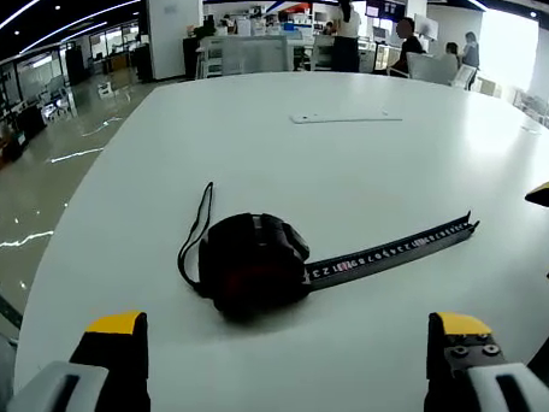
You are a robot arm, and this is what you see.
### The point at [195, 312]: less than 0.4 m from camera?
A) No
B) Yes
B

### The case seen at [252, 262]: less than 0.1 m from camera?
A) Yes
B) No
B

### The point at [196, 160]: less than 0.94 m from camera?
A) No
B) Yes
B

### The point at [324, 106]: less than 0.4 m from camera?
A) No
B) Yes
A

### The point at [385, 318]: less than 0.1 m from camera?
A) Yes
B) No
B

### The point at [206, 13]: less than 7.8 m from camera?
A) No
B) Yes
B

